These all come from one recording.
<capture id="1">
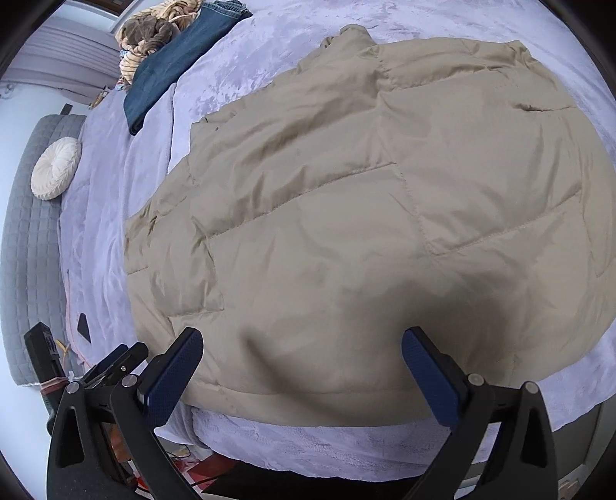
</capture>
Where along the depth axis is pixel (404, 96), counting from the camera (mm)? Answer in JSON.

{"estimate_mm": 115}

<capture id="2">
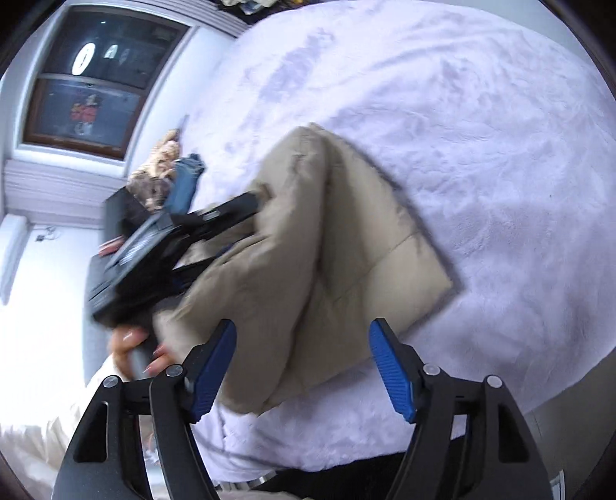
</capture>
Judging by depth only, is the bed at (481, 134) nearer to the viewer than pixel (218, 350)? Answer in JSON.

{"estimate": false}

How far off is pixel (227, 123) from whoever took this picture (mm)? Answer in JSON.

{"estimate_mm": 632}

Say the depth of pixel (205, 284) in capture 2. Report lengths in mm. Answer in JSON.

{"estimate_mm": 123}

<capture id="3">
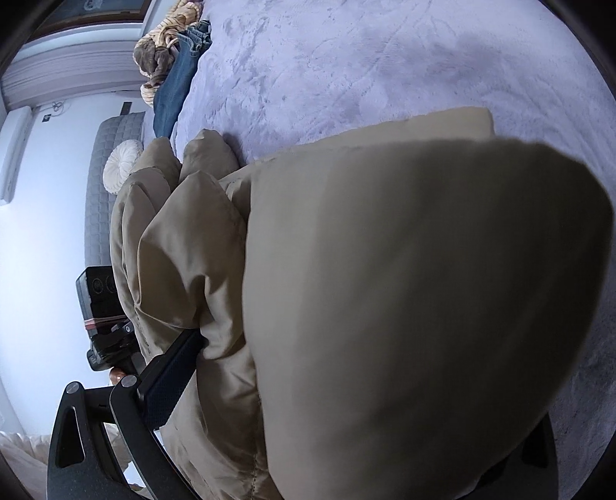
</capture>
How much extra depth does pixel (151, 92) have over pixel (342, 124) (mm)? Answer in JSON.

{"estimate_mm": 437}

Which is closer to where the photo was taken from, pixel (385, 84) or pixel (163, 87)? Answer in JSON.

{"estimate": "pixel (385, 84)"}

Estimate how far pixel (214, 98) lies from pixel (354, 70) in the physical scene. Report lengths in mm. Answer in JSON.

{"estimate_mm": 234}

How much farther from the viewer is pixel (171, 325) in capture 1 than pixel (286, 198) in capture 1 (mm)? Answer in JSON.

{"estimate_mm": 87}

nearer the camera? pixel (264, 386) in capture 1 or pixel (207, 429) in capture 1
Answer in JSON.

{"estimate": "pixel (264, 386) in capture 1"}

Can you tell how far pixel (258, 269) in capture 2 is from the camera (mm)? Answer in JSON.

{"estimate_mm": 140}

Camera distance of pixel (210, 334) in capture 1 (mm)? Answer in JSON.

{"estimate_mm": 175}

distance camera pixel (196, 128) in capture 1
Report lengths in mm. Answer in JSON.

{"estimate_mm": 255}

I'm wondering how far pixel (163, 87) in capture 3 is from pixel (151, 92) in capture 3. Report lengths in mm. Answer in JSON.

{"estimate_mm": 113}

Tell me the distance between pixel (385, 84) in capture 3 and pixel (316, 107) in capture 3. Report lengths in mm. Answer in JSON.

{"estimate_mm": 50}

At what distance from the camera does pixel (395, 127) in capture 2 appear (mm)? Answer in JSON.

{"estimate_mm": 221}

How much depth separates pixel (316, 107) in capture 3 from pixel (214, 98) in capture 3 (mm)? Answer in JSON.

{"estimate_mm": 119}

